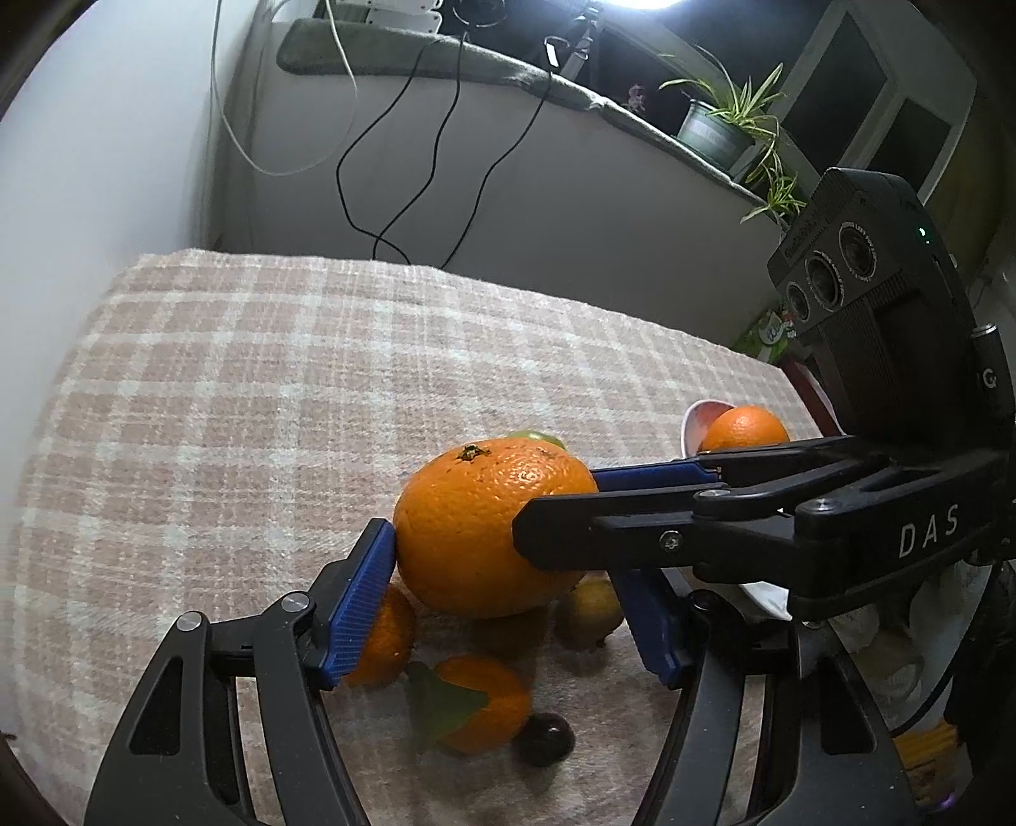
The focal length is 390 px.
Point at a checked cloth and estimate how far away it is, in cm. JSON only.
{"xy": [286, 382], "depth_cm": 17.8}
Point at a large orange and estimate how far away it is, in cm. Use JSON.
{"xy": [489, 525], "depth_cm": 10.1}
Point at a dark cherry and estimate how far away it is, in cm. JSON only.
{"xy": [543, 737], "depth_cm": 10.7}
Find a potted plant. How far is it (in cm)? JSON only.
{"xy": [718, 128], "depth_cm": 48.0}
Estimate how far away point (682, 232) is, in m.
0.607
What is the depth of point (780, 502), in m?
0.061
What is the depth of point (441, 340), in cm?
24.1
